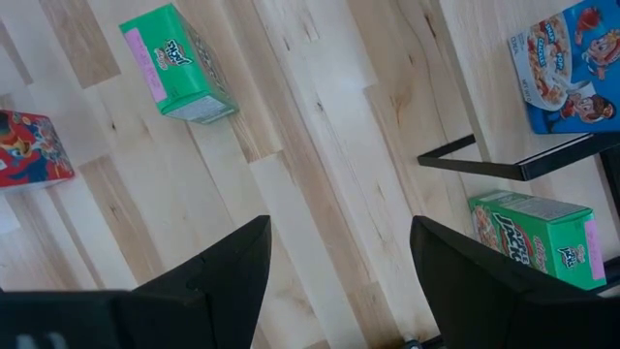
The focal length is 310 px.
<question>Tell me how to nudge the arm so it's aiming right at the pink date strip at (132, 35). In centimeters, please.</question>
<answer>left by 14.3, then up by 7.3</answer>
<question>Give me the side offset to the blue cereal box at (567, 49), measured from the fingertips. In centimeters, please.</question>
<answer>right by 13.8</answer>
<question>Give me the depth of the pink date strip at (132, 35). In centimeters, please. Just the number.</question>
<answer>22.6</answer>
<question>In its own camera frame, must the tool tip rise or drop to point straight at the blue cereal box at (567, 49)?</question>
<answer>up</answer>
